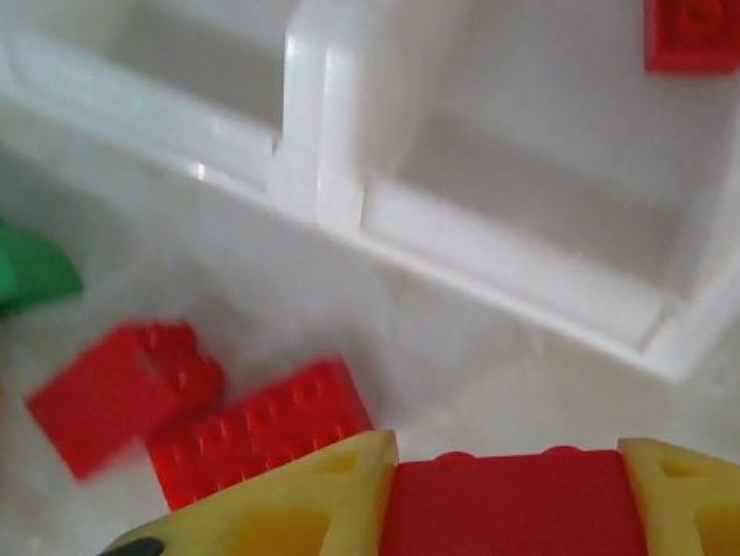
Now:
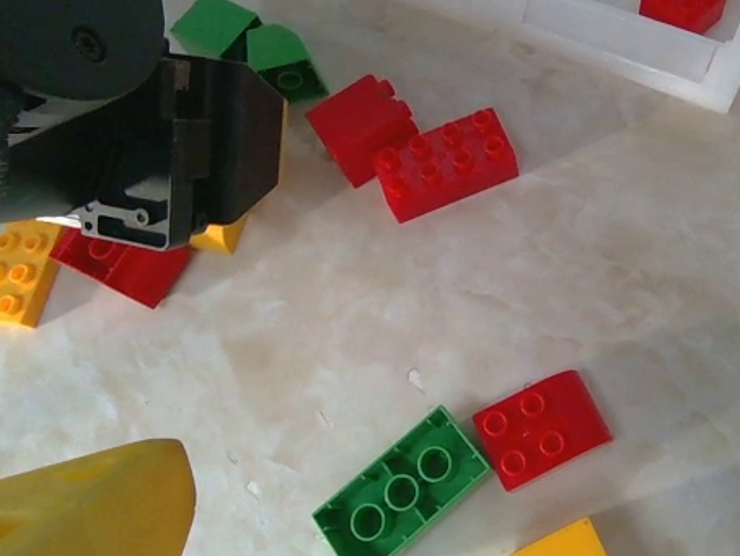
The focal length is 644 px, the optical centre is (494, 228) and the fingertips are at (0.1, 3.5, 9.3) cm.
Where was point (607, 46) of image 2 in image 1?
[496, 279]
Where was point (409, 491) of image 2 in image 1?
out of view
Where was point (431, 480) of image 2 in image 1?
out of view
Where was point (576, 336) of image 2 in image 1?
out of view
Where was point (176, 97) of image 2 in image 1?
out of view
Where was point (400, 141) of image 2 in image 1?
[192, 413]
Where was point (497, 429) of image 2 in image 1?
out of view
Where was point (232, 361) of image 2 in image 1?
out of view
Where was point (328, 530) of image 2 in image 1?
out of view
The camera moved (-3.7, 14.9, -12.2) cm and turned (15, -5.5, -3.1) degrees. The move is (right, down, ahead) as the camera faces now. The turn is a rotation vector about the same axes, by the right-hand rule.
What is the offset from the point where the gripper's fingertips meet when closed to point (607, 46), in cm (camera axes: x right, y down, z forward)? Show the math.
Same point in image 1: (496, 279)
Lens distortion: small
Corrected for the turn = (496, 279) rotated by (-15, 5.5, 3.1) degrees = (553, 459)
Shift in y = 459 - 46 = 413 px
Pixels from centre = 459 - 228 = 231 px
Depth = (focal length · move down - pixels from centre · move ahead) / shift = (644 · 14.9 - 231 · (-12.2)) / 413 = (9595.6 - (-2818.2)) / 413 = 12413.8 / 413 = 30.1 cm
Right of the camera = (x - centre x) · depth / focal length = (607 - 494) · 30.1 / 644 = 5.3 cm
Down from the camera = (y - centre y) · depth / focal length = (46 - 228) · 30.1 / 644 = -8.5 cm
Offset = (right, down, depth) - fingertips = (5.3, -8.5, 30.1) - (0.1, 3.5, 9.3) = (5.2, -12.0, 20.8) cm
If I closed now, would that point be between the fingertips? no
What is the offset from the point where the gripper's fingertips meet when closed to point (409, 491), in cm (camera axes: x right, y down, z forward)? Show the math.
Same point in image 1: out of view, so can't triangulate
Depth by eye ≈ 24.4 cm
Right of the camera = (x - centre x) · depth / focal length = (409 - 494) · 24.4 / 644 = -3.2 cm
Down from the camera = (y - centre y) · depth / focal length = (491 - 228) · 24.4 / 644 = 10.0 cm
Offset = (right, down, depth) - fingertips = (-3.2, 10.0, 24.4) - (0.1, 3.5, 9.3) = (-3.3, 6.5, 15.1) cm
If I closed now, would that point be between the fingertips? no
